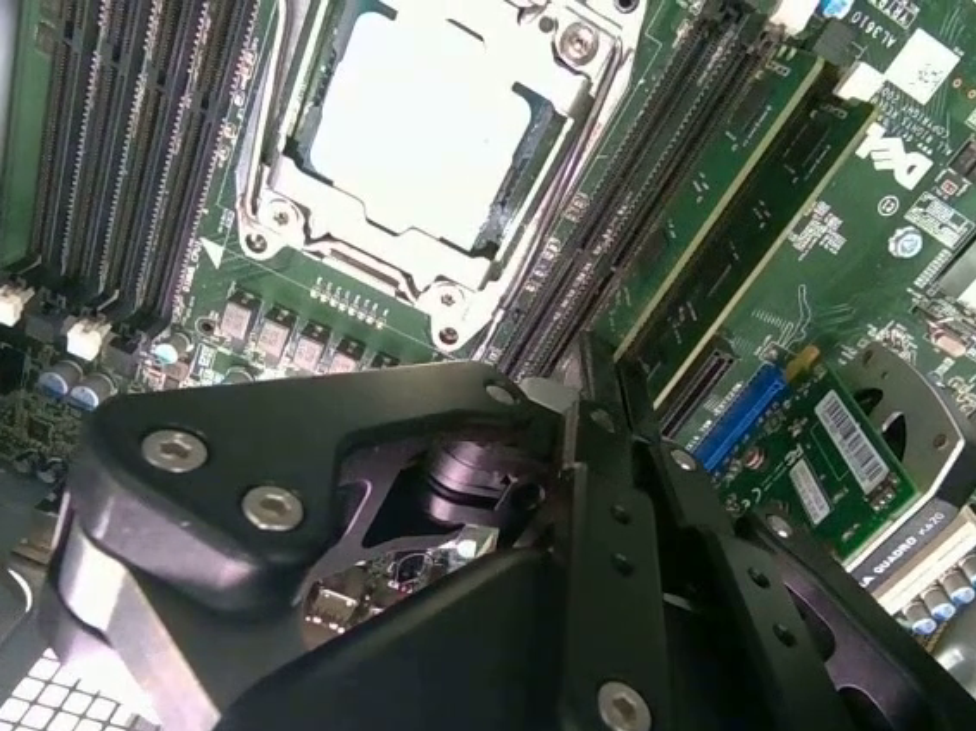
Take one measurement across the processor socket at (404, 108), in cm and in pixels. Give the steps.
Real span ≈ 6.9 cm
Edges: (296, 55), (570, 191)
Apparent span = √((570 − 296)² + (191 − 55)²) = 306 px
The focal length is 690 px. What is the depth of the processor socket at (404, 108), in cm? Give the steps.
Depth = focal length × real span ÷ apparent span = 690 × 6.9 ÷ 306 = 15.6 cm
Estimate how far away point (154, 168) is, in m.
0.17
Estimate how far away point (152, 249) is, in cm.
17.9
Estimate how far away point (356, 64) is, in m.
0.15
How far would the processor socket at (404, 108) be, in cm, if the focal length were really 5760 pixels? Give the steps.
Depth = focal length × real span ÷ apparent span = 5760 × 6.9 ÷ 306 = 129.9 cm
